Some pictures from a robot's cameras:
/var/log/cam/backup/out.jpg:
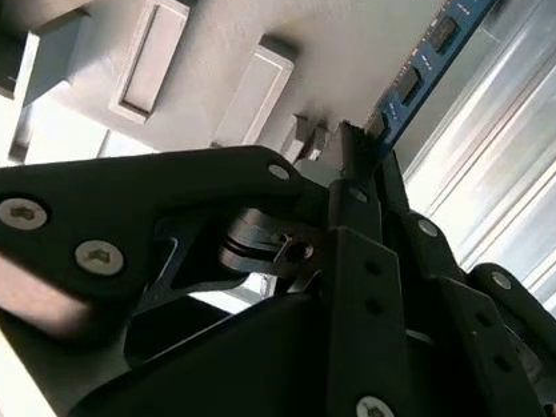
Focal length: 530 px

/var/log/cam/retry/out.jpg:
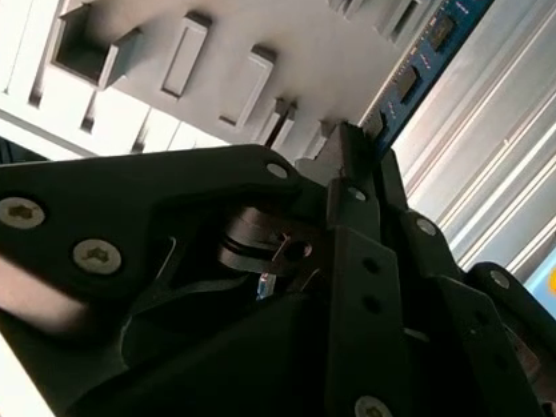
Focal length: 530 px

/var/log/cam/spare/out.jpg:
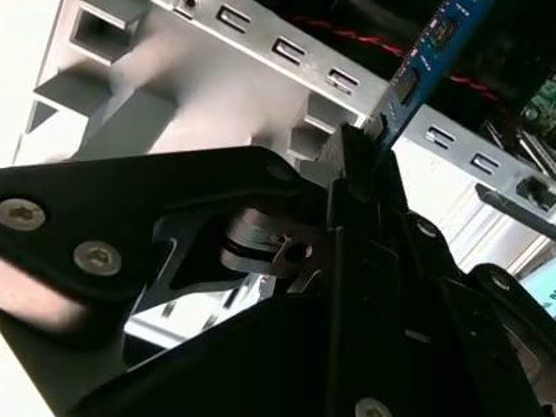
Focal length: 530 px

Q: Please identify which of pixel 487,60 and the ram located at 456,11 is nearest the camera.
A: ram located at 456,11
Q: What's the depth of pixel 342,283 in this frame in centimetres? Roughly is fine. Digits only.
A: 9
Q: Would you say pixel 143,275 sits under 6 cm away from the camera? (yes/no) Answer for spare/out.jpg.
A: No.
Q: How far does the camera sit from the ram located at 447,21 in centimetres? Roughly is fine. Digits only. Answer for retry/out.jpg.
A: 14
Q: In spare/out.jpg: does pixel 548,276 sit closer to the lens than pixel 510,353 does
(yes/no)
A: No.
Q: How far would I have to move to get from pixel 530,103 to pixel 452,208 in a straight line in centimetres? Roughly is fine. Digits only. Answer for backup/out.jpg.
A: 7
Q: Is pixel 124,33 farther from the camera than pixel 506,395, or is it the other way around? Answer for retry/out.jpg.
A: pixel 124,33
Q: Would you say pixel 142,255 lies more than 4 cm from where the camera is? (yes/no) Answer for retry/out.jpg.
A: Yes.
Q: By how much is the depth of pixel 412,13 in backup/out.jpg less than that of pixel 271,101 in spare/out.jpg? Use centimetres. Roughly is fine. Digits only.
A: 16
